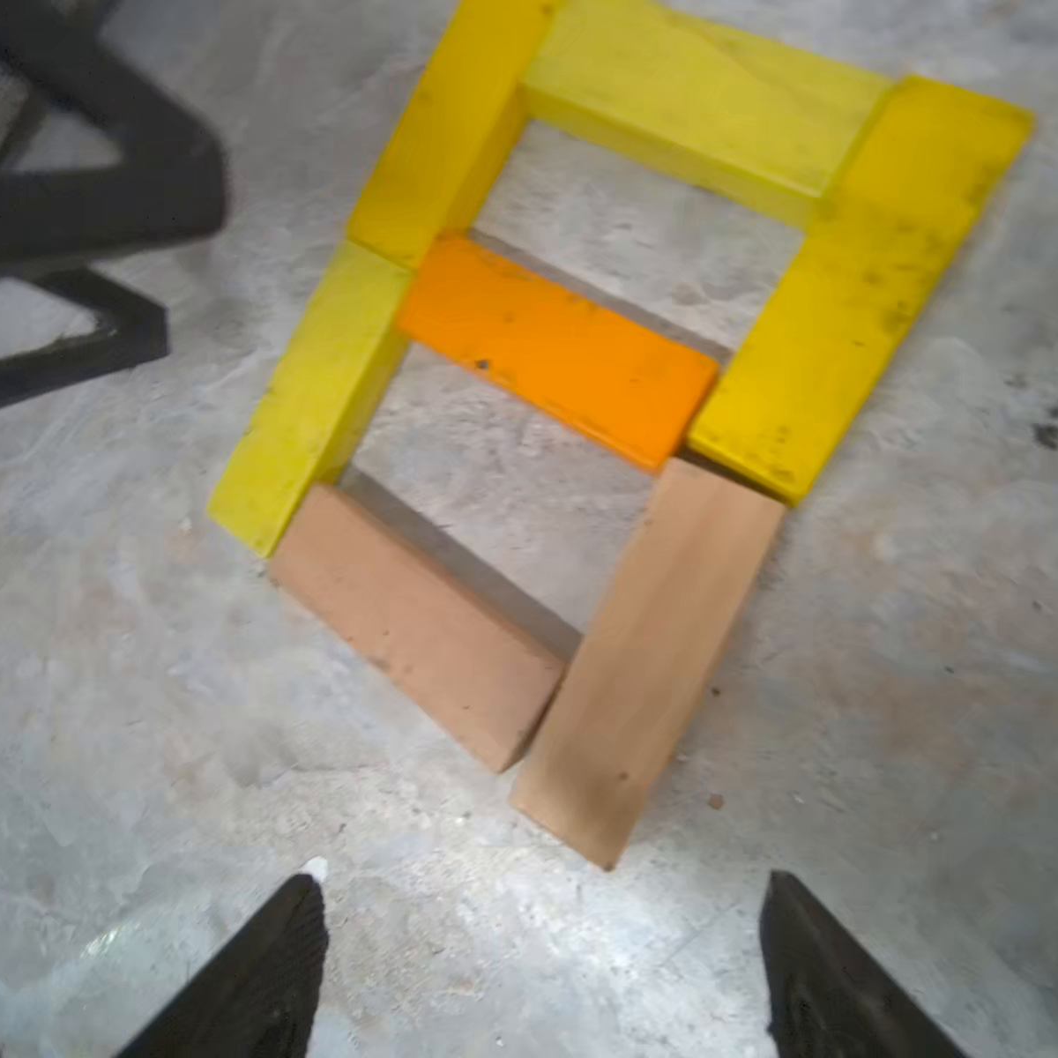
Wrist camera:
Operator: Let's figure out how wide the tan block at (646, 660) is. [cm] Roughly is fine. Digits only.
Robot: 3
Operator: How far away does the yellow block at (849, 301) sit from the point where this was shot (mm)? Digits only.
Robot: 138
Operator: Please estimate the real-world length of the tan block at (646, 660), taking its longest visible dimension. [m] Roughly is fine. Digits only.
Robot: 0.09
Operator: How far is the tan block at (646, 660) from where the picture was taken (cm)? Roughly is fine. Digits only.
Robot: 14
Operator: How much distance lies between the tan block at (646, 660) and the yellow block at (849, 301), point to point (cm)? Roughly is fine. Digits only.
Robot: 9
